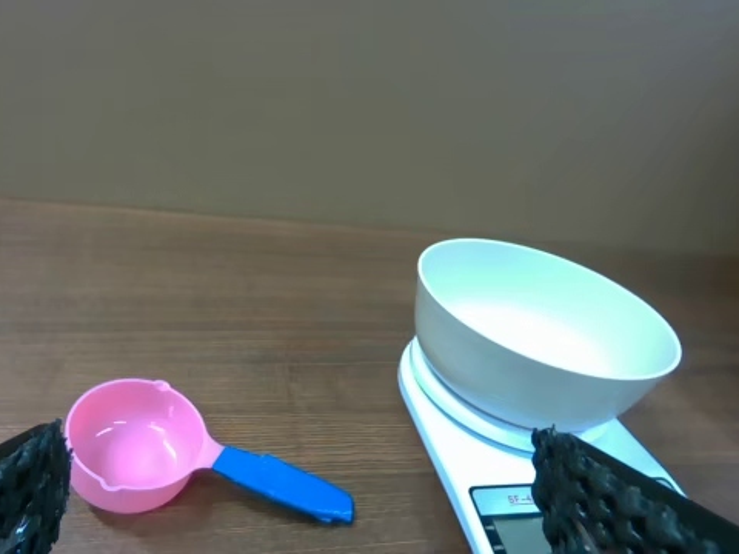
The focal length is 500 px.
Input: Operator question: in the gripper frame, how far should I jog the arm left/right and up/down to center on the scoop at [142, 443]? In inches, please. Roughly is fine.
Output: 4 in left, 6 in down
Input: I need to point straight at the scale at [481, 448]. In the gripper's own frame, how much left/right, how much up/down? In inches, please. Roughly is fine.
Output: 4 in right, 6 in down
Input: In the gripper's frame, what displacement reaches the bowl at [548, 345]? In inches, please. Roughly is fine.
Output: 7 in right, 6 in down, 10 in forward
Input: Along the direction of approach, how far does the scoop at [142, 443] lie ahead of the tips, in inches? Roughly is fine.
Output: about 6 in
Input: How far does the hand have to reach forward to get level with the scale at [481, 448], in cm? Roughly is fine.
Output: about 16 cm
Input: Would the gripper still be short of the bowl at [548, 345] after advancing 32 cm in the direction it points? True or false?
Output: false
